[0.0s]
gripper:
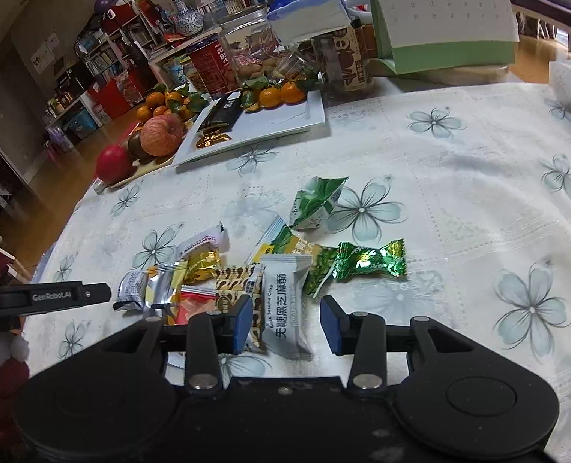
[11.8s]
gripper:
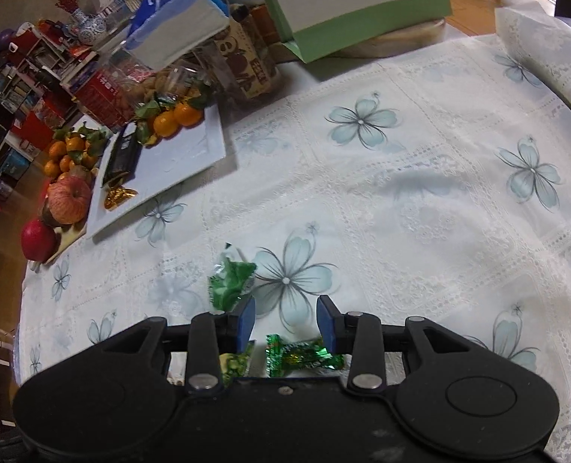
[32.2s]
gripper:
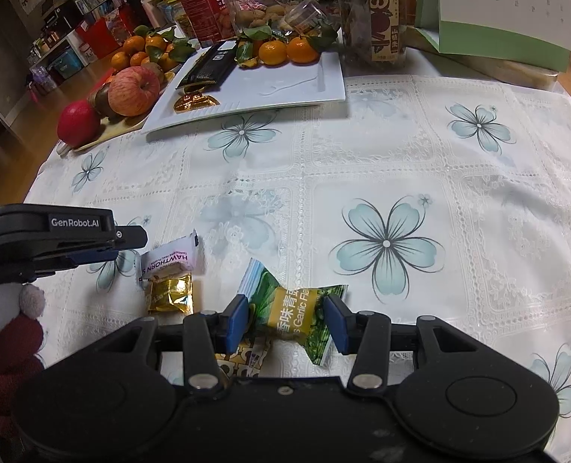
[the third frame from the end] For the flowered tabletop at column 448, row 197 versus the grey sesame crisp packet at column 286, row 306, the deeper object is the flowered tabletop.
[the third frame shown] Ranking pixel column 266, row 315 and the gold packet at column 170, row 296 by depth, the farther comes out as the gold packet at column 170, row 296.
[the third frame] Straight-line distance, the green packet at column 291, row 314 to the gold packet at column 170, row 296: 0.099 m.
